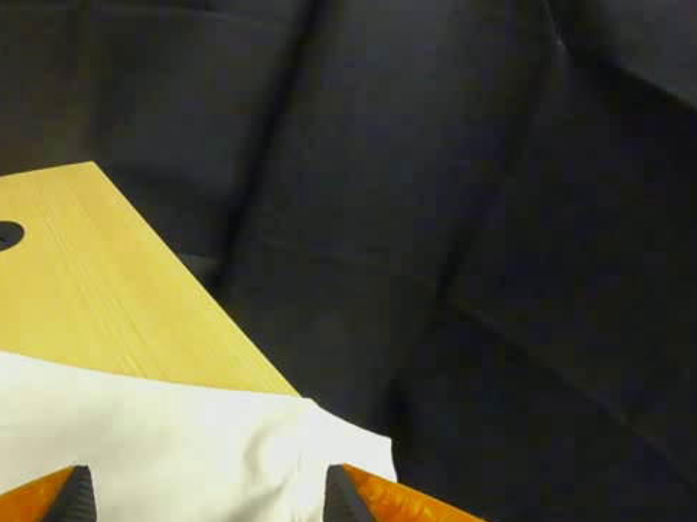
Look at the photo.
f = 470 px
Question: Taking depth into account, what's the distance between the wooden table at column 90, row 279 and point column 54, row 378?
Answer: 11.2 cm

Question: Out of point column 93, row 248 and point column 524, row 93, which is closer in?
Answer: point column 93, row 248

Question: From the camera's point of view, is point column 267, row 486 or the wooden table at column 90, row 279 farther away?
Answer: the wooden table at column 90, row 279

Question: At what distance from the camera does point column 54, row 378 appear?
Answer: 21.5 cm

